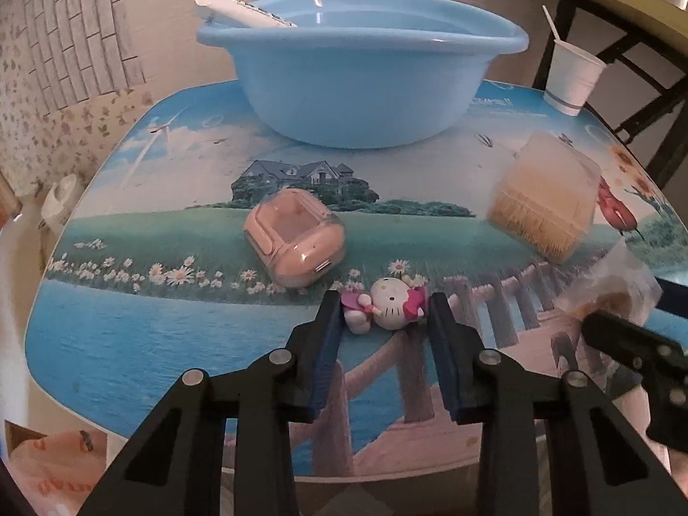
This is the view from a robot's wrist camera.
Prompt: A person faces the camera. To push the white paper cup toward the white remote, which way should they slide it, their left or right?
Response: right

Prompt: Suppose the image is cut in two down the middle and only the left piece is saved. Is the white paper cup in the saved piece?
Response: no

